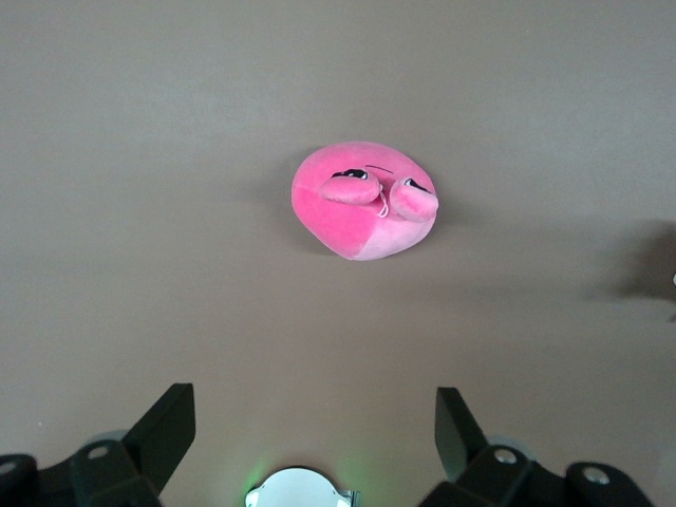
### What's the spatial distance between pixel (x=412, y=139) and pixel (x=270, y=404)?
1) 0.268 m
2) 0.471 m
2) 0.471 m

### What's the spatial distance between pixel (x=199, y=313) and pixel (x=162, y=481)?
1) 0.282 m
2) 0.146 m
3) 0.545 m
3) 0.545 m

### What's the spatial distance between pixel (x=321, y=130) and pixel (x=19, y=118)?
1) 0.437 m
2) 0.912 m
1) 0.437 m

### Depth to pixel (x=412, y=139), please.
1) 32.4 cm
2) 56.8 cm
2) 56.8 cm

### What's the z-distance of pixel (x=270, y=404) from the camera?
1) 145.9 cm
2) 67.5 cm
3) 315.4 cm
2) 67.5 cm

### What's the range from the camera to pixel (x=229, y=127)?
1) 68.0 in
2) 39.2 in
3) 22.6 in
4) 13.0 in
3) 22.6 in

